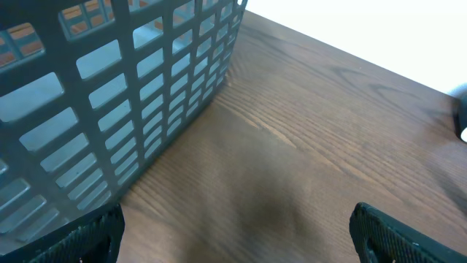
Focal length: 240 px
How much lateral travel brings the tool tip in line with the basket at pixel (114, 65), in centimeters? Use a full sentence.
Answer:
The left-right offset of the basket at pixel (114, 65) with respect to the end effector is 6.7 centimeters left.
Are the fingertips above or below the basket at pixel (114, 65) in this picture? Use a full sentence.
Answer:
The fingertips appear below the basket at pixel (114, 65) in the picture.
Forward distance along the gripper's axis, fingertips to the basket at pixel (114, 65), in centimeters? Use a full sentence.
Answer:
Ignoring sideways offset, the basket at pixel (114, 65) is ahead of the fingertips along the approach axis by 6.4 centimeters.
